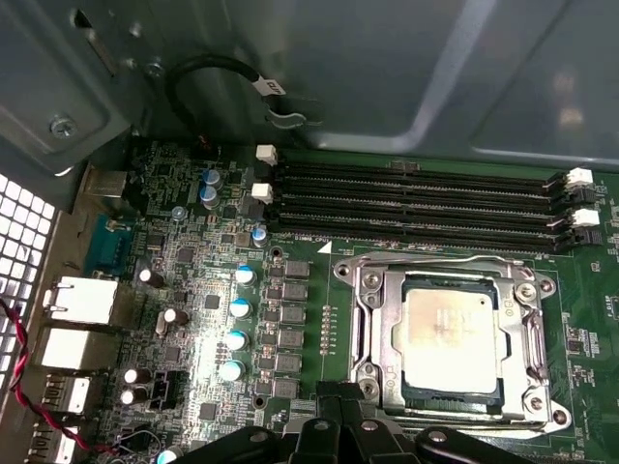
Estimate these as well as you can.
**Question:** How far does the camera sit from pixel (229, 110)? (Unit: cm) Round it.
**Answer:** 18 cm

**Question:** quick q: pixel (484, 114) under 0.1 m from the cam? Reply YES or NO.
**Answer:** NO

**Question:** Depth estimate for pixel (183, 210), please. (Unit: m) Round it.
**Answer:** 0.19 m

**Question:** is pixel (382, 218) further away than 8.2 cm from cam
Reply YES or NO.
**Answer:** YES

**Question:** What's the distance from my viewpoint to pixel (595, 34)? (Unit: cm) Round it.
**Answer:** 12 cm

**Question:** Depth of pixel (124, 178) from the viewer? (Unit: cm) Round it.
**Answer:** 17 cm

